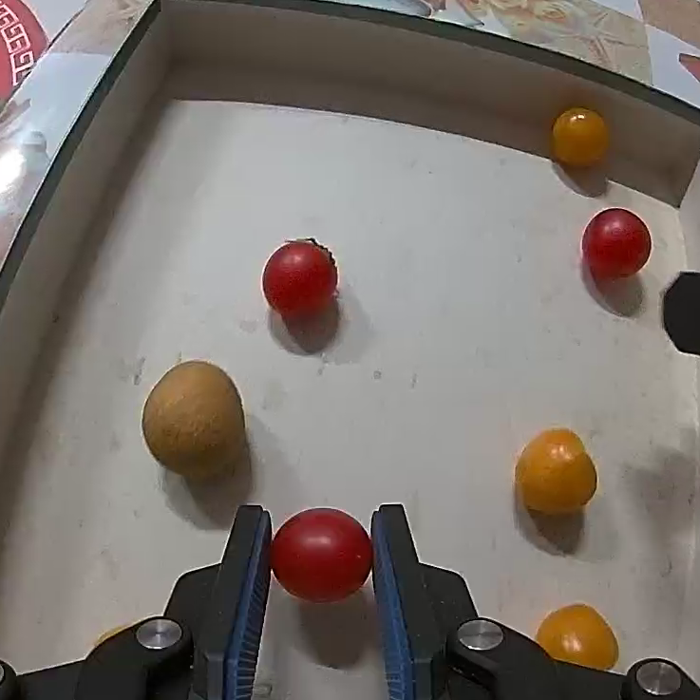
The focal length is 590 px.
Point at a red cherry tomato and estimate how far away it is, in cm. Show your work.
Pixel: (323, 552)
Opposite edges: (321, 508), (321, 601)
Apparent size = 601 - 508 = 93 px
Real size ≈ 1.9 cm
Depth = focal length · real size / apparent size = 590 · 1.9 / 93 = 12.1 cm
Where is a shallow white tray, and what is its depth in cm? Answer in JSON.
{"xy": [244, 123], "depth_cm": 19.0}
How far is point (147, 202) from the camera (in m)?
0.18
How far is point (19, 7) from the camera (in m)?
0.49
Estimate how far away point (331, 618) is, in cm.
13.6
